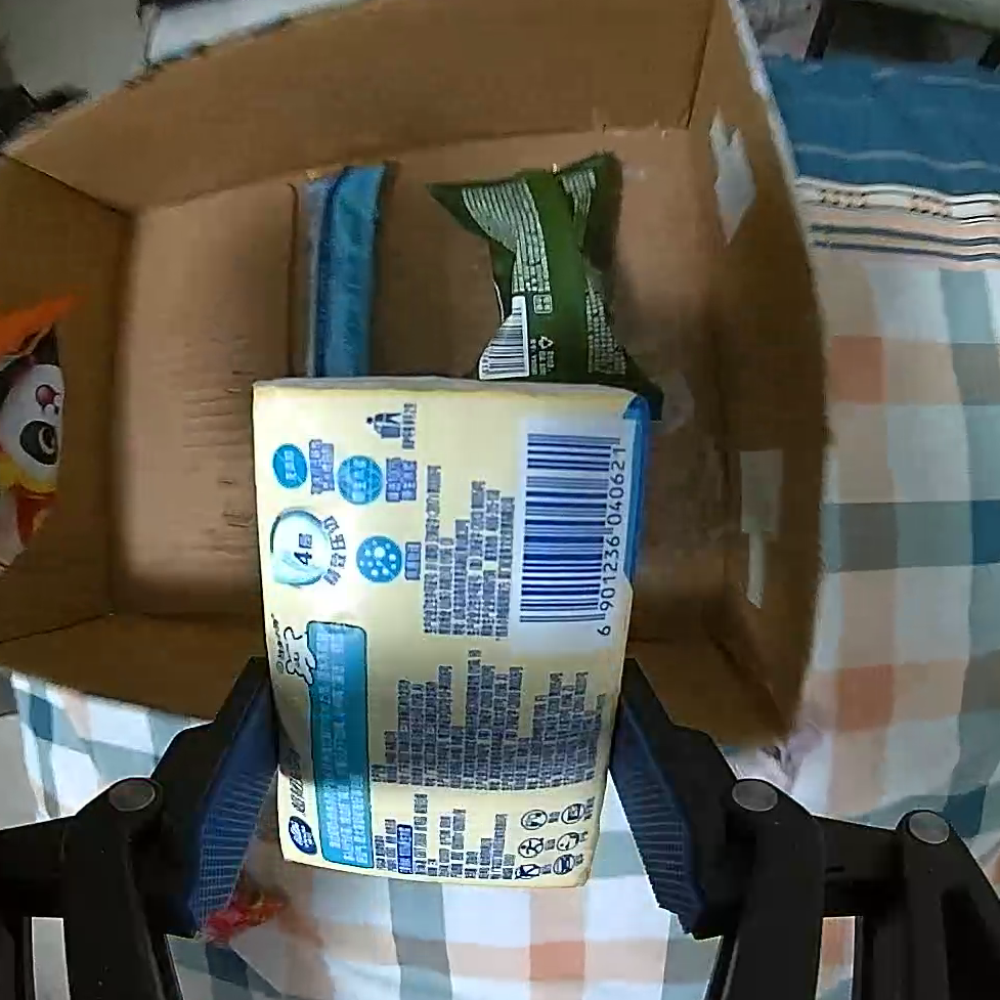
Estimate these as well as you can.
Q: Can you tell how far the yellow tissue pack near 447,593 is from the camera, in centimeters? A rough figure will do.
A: About 9 cm
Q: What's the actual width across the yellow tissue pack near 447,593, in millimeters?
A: About 59 mm
